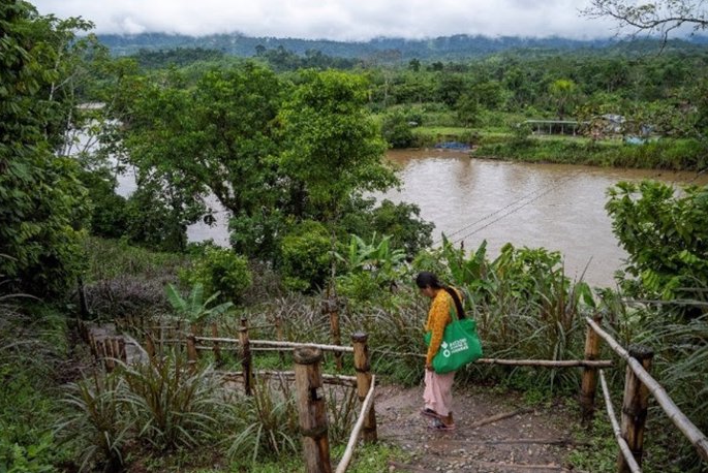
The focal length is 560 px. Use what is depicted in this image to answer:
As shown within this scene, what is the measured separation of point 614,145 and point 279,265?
88.1 ft

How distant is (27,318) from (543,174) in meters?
31.4

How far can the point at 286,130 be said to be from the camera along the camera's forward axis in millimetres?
14270

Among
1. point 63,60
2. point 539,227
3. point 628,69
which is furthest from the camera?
point 628,69

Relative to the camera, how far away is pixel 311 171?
1424cm

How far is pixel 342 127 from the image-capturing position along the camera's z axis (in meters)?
13.5

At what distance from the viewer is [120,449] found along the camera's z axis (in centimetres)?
379

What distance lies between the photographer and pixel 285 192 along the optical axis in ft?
54.0

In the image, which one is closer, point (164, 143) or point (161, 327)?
point (161, 327)

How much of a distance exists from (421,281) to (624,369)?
175cm

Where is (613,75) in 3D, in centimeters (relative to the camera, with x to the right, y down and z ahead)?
(2098, -1300, 4556)

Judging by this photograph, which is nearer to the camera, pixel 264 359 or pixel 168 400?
pixel 168 400

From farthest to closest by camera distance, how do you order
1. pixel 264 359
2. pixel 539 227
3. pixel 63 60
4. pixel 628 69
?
pixel 628 69 > pixel 539 227 > pixel 63 60 > pixel 264 359

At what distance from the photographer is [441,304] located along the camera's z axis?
3999 millimetres

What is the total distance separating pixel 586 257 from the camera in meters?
18.7

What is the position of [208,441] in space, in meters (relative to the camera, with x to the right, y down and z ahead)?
(-1.04, 1.46, 4.01)

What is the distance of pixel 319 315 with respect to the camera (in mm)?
7414

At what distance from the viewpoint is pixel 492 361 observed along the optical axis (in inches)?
179

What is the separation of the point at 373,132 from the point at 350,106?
0.93 metres

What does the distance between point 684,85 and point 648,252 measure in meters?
2.82

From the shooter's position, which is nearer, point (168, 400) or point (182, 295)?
point (168, 400)

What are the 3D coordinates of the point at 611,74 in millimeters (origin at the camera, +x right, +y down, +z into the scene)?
(20814, -13083, 45556)

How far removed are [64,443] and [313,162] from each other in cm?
1097
